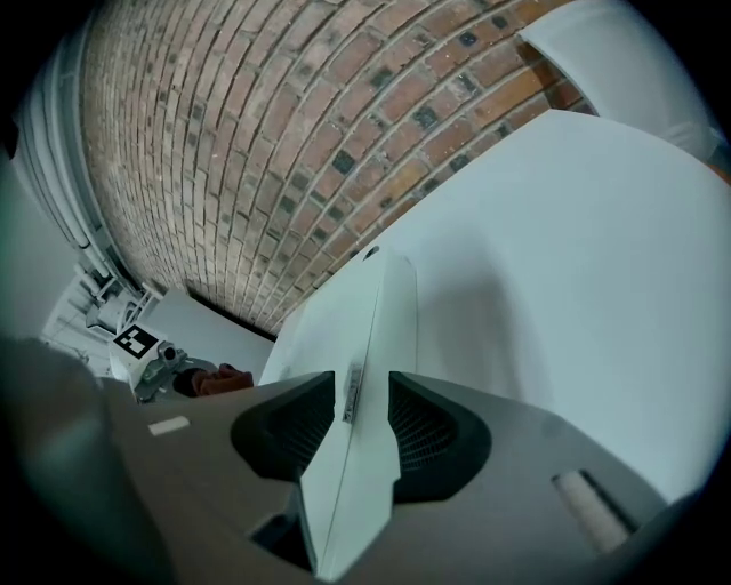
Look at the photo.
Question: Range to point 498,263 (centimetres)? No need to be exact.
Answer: 14

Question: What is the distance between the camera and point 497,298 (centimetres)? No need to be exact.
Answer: 13

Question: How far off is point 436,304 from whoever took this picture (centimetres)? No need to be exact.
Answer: 18

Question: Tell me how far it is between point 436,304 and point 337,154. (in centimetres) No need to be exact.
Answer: 35

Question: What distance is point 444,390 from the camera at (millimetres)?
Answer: 69

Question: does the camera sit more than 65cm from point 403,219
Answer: no

